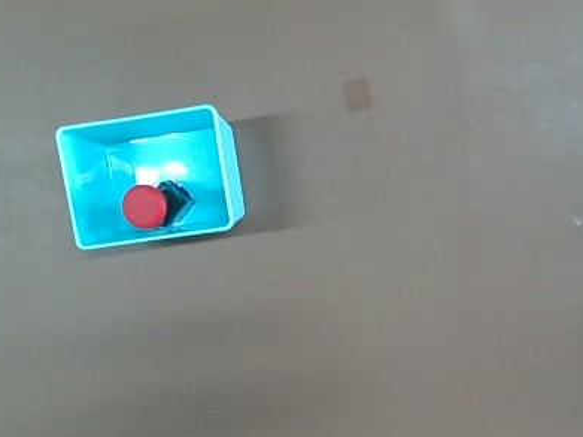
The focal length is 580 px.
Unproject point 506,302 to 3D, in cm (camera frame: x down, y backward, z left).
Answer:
(8.2, -54.5, -21.2)

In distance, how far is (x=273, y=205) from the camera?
22.87 inches

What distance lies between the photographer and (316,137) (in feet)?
1.872

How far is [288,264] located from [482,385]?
0.230 meters

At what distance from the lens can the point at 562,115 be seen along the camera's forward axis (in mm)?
529

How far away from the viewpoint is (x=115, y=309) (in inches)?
24.11

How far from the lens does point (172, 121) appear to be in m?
0.545

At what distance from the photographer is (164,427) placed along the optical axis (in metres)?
0.610

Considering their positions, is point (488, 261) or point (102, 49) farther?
point (102, 49)

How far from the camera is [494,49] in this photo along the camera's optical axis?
53.8 cm

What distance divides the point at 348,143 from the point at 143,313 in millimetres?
270

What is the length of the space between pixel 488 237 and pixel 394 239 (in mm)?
92

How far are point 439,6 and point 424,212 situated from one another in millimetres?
195

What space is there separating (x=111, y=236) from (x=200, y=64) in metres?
0.186

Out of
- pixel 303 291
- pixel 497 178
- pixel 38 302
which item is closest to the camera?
pixel 497 178

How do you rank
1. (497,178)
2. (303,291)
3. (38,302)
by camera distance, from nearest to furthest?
1. (497,178)
2. (303,291)
3. (38,302)

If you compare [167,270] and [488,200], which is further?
[167,270]

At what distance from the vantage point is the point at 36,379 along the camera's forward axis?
630 mm

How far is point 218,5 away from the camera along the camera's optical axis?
58.0cm

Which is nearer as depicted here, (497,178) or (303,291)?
(497,178)

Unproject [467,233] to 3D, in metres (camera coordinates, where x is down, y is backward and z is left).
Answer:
(0.014, -0.549, -0.172)

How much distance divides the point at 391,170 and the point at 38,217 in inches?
14.16

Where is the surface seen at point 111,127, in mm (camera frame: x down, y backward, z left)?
(-79, -541, 157)
